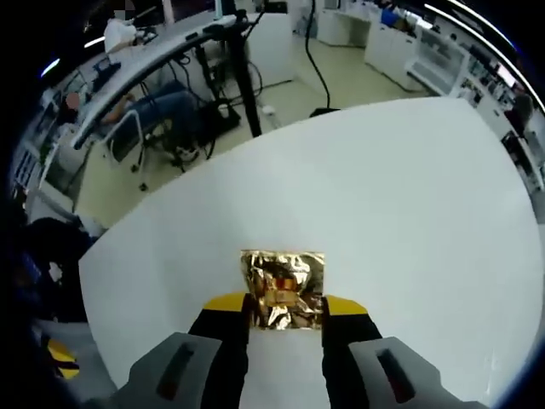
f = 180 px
The camera sees the spot at column 277, row 77 at a depth of 1.35m.
Of the spot at column 274, row 281 and the spot at column 356, row 162, the shallower in depth is the spot at column 274, row 281.
Of the spot at column 317, row 149 and the spot at column 285, row 112, the shallower in depth is the spot at column 317, row 149.
Seen from the camera, of the spot at column 218, row 151 and the spot at column 376, row 127 the further one is the spot at column 218, row 151.
